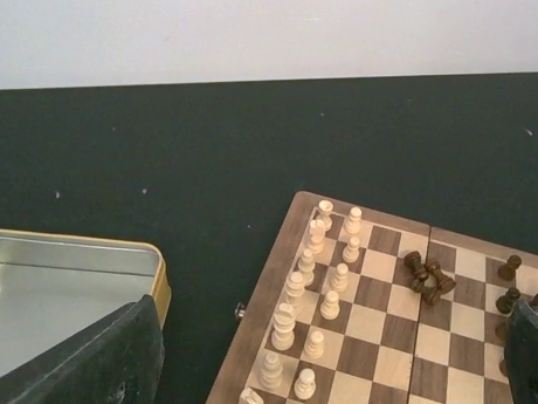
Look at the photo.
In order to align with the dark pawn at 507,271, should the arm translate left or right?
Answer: right
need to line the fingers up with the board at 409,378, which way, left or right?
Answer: right
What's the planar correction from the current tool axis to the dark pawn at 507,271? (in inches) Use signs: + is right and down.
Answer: [6.3, 7.9]
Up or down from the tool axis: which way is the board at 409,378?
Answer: down
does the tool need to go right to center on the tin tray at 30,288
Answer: no
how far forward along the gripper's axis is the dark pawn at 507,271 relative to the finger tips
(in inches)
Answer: 11.0
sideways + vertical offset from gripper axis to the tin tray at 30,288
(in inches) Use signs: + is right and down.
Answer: [-10.6, 7.6]
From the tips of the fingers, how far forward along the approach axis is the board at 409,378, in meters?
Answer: 0.183
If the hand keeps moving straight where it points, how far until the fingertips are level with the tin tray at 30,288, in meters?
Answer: 0.239
